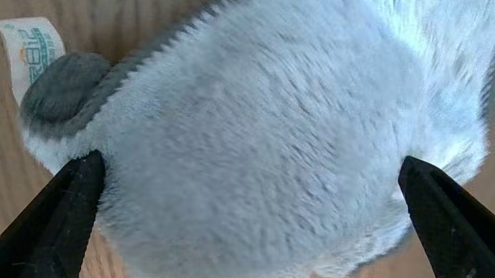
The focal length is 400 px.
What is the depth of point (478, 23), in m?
0.121
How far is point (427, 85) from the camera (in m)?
0.122
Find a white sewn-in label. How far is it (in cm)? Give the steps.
Location: (29, 48)
Edges: (9, 61), (64, 45)
Size in the image = √((64 − 9)² + (61 − 45)²) = 57 px
Real size ≈ 2.0 cm
Distance = focal length × real size / size in the image = 400 × 2.0 / 57 = 14.0 cm
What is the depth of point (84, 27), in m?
0.131
